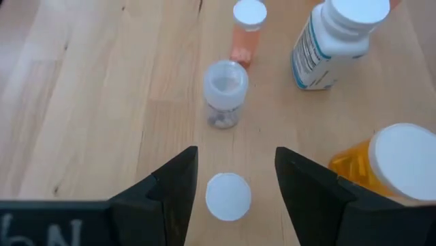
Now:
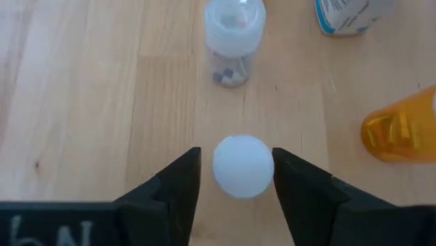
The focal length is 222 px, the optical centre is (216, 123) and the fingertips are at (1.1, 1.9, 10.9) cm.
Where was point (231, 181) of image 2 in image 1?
[220, 207]
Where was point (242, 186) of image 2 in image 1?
[227, 210]
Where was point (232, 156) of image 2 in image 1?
[222, 188]
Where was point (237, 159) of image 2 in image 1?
[225, 190]
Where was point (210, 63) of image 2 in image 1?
[206, 109]
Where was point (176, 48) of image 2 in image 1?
[179, 95]
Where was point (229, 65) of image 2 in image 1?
[221, 113]
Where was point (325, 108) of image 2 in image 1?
[298, 148]
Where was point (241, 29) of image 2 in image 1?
[230, 92]
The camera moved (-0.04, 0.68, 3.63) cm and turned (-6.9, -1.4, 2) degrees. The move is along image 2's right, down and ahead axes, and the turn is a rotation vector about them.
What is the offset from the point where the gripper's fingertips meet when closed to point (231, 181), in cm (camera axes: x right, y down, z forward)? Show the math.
Same point in image 1: (220, 207)
Lens distortion: small
Without the rotation = (220, 207) rotated by (6.9, 1.4, -2) degrees = (228, 177)
Disparity in y = 177 − 181 = -4 px, too small to triangulate
Depth ≈ 9.1 cm
Right of the camera = (x − centre x) × depth ÷ focal length = (231 − 216) × 9.1 ÷ 222 = 0.6 cm
Down from the camera = (y − centre y) × depth ÷ focal length = (181 − 123) × 9.1 ÷ 222 = 2.4 cm
From the fingertips = (right, down, depth) − fingertips = (0.6, 2.4, 9.1) − (1.1, 1.9, 10.9) = (-0.5, 0.5, -1.8) cm
Between the fingers? yes
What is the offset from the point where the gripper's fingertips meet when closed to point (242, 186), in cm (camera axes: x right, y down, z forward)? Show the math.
Same point in image 1: (227, 210)
Lens distortion: small
Without the rotation = (227, 210) rotated by (6.9, 1.4, -2) degrees = (234, 180)
Disparity in x = 234 − 242 = -8 px, too small to triangulate
Depth ≈ 9.0 cm
Right of the camera = (x − centre x) × depth ÷ focal length = (242 − 216) × 9.0 ÷ 222 = 1.1 cm
Down from the camera = (y − centre y) × depth ÷ focal length = (186 − 123) × 9.0 ÷ 222 = 2.6 cm
From the fingertips = (right, down, depth) − fingertips = (1.1, 2.6, 9.0) − (1.1, 1.9, 10.9) = (0.0, 0.7, -1.9) cm
Between the fingers? yes
